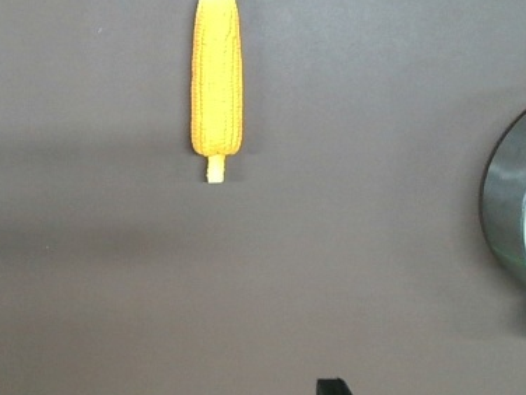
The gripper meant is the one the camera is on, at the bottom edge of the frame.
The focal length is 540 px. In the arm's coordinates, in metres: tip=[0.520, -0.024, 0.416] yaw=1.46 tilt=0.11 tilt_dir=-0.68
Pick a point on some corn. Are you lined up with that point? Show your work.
Corn: at (217, 88)
Where the gripper would land: (204, 163)
Error right in the image ≈ 0.014 m
Error up in the image ≈ 0.078 m
Image right, in the arm's axes = (cos(yaw), sin(yaw)) = (cos(1.46), sin(1.46)) = (0.111, 0.994)
Image up, in the arm's axes = (-sin(yaw), cos(yaw)) = (-0.994, 0.111)
Move = error right * image right + error up * image up = 0.014 * (0.111, 0.994) + 0.078 * (-0.994, 0.111) = (-0.076, 0.023) m
Goal = tip + move = (0.520, -0.024) + (-0.076, 0.023) = (0.444, -0.001) m
Length of the move = sqrt((-0.076)^2 + 0.023^2) = 0.079 m
Lined up (within 0.02 m)? 0.079 >= 0.02, so no
